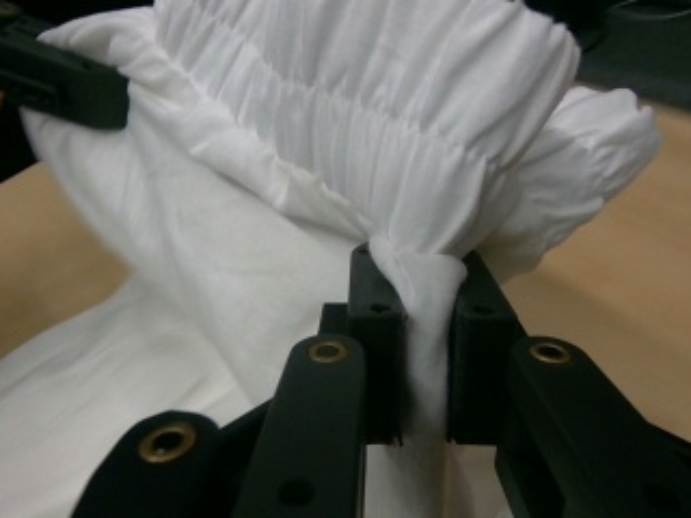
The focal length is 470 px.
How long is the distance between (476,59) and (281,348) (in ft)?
0.238

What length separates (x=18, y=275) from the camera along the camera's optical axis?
38.8 cm

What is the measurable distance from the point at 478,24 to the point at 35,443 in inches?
12.61

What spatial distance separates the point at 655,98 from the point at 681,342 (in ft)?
4.582

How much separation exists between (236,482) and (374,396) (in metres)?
0.027

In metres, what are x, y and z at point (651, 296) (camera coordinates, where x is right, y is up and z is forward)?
(0.184, -0.023, 0.273)

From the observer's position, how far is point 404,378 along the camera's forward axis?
81mm

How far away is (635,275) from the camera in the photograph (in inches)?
11.20

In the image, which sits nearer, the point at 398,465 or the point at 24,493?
the point at 398,465

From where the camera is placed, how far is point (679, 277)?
10.94 inches

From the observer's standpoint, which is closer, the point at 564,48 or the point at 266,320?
the point at 564,48

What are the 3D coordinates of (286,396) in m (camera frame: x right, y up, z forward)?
(-0.008, -0.018, 0.062)

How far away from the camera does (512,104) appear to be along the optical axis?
0.076 m

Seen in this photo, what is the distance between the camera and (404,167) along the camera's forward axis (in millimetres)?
84

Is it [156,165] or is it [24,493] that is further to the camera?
[24,493]

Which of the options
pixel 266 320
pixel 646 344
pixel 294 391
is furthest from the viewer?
pixel 646 344

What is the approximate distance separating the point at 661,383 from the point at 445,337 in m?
0.226

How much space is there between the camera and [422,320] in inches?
3.18

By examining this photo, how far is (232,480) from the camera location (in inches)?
2.39

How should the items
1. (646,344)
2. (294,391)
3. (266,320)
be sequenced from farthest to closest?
(646,344) > (266,320) > (294,391)

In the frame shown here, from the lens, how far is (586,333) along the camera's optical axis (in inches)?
10.50

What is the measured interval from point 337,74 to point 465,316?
5.1cm

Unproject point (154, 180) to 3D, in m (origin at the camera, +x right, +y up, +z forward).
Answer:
(-0.061, 0.025, 0.153)
